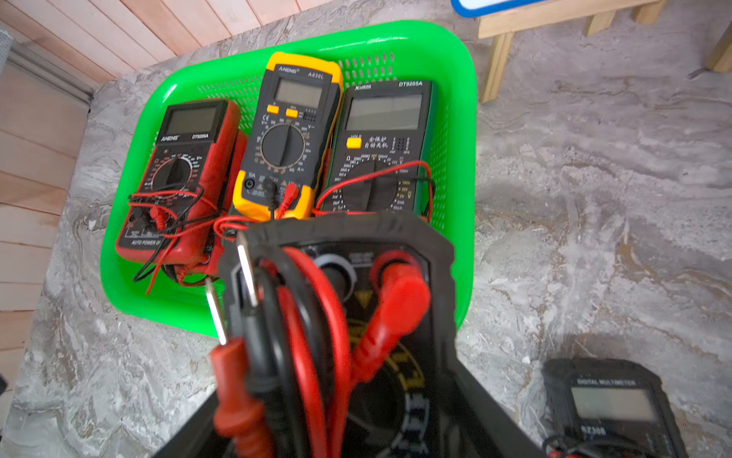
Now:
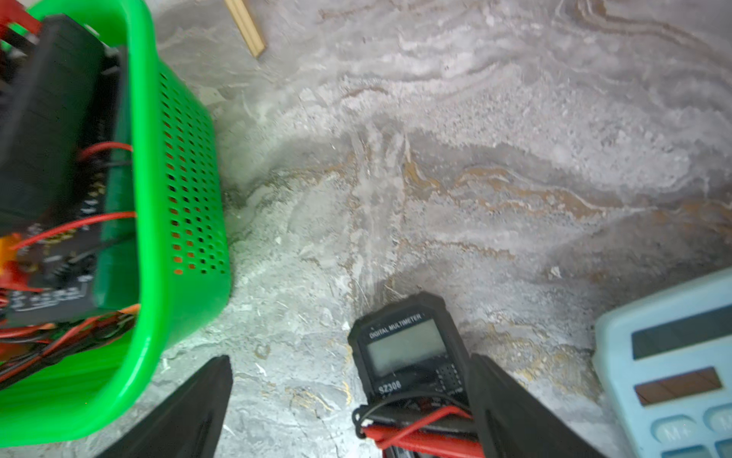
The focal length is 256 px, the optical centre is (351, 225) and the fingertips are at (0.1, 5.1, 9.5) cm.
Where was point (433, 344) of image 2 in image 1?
[644, 411]
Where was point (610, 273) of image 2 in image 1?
out of view
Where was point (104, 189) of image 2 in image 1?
[411, 195]
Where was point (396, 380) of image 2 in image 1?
[601, 427]
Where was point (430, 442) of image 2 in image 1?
out of view
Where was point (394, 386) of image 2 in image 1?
[597, 431]
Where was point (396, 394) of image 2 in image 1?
[605, 439]
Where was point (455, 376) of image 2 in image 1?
[666, 445]
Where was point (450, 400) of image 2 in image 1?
out of view
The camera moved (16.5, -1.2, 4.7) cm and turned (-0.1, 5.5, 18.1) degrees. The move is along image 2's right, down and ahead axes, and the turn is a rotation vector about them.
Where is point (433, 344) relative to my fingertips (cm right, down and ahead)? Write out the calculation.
Same point in image 1: (644, 411)
Lens distortion: small
Corrected for the turn = (644, 411) rotated by (0.1, -5.5, -18.1) degrees = (630, 305)
Disparity in x = 630 - 433 = 197 px
Pixels from centre = 630 - 351 = 279 px
Depth = (focal length * move right - pixels from centre * move ahead) / disparity = (256 * 16.5 - 279 * 4.7) / 197 = (4224 - 1311.3) / 197 = 2912.7 / 197 = 14.8 cm
Right of the camera ≈ 4.8 cm
Down from the camera ≈ 6.4 cm
Offset = (right, down, depth) - fingertips = (4.8, 6.4, 14.8) - (0.1, 5.1, 9.5) = (4.7, 1.3, 5.3) cm
If I closed now, would that point be between the fingertips? no
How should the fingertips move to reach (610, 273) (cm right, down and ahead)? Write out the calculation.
Same point in image 1: out of view, so can't triangulate
Depth ≈ 15.6 cm
Right of the camera ≈ 15.9 cm
Down from the camera ≈ 2.7 cm
Offset = (right, down, depth) - fingertips = (15.9, 2.7, 15.6) - (0.1, 5.1, 9.5) = (15.8, -2.4, 6.1) cm
If I closed now, would that point be between the fingertips? no
